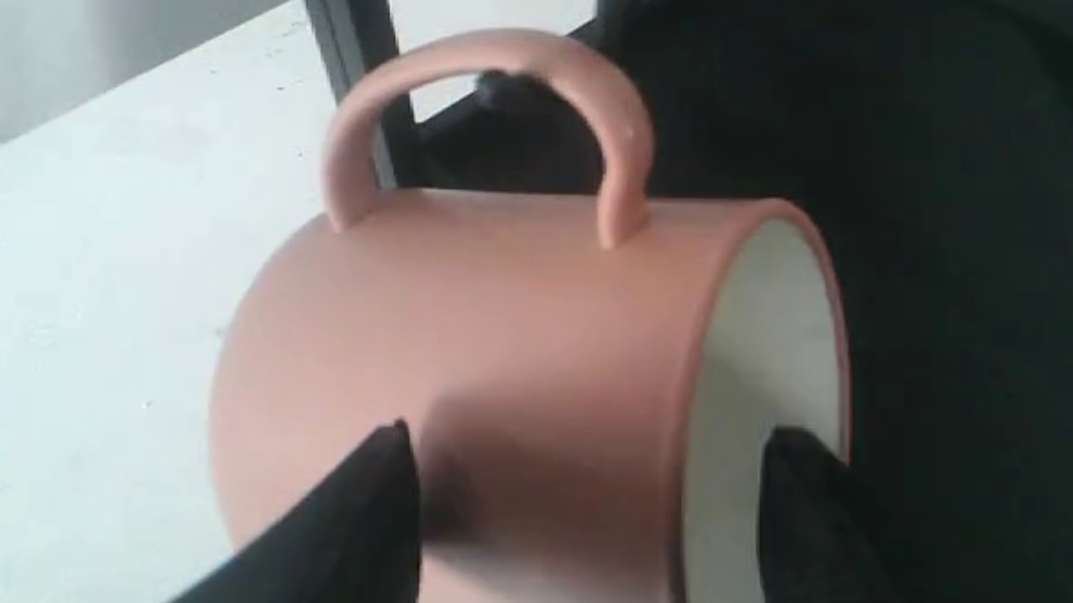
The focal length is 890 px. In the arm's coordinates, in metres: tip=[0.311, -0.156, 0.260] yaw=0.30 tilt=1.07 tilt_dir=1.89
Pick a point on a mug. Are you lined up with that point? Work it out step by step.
Mug: at (589, 359)
Going straight down, the gripper lands at: (592, 490)
Offset right in the picture ≈ 0.000 m
Offset up in the picture ≈ 0.015 m
Picture right, in the arm's axes = (cos(yaw), sin(yaw)) = (cos(0.30), sin(0.30)) = (0.955, 0.296)
Picture up, in the arm's axes = (-sin(yaw), cos(yaw)) = (-0.296, 0.955)
Move = offset right × picture right + offset up × picture up = 0.000 × (0.955, 0.296) + 0.015 × (-0.296, 0.955) = (-0.004, 0.014) m
Target = tip + move = (0.311, -0.156) + (-0.004, 0.014) = (0.307, -0.142) m
Distance to move = √((-0.004)² + 0.014²) = 0.015 m
Lined up (within 0.02 m)? 0.015 < 0.02, so yes
